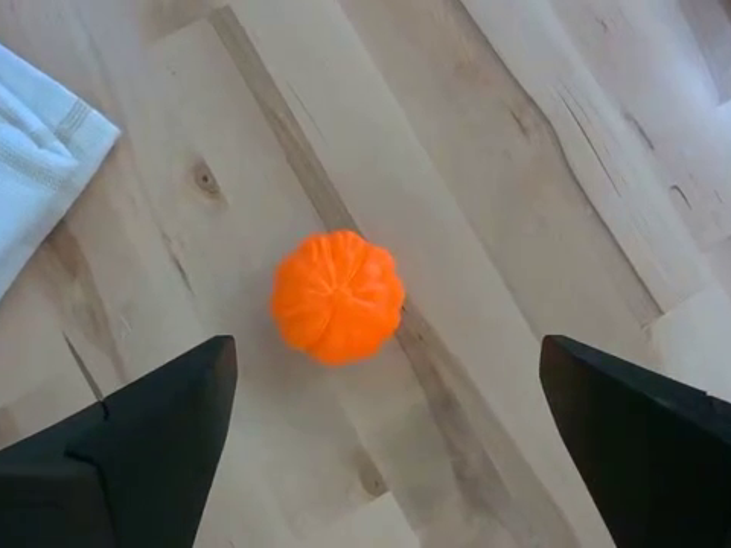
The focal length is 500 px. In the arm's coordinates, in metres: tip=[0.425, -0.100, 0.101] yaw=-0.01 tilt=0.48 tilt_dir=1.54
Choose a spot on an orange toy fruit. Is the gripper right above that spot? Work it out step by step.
Orange toy fruit: pixel (338, 294)
Spot straight below the gripper: (382, 346)
Gap right in the picture ≈ -0.016 m
Gap up in the picture ≈ 0.018 m
Picture right, in the arm's axes = (cos(yaw), sin(yaw)) = (cos(-0.01), sin(-0.01)) = (1.000, -0.010)
Picture up, in the arm's axes = (-sin(yaw), cos(yaw)) = (0.010, 1.000)
Move = gap right * picture right + gap up * picture up = -0.016 * (1.000, -0.010) + 0.018 * (0.010, 1.000) = (-0.016, 0.018) m
Goal = tip + move = (0.425, -0.100) + (-0.016, 0.018) = (0.409, -0.082) m
Length of the move = sqrt((-0.016)^2 + 0.018^2) = 0.024 m
Lined up (within 0.02 m)? 0.024 >= 0.02, so no
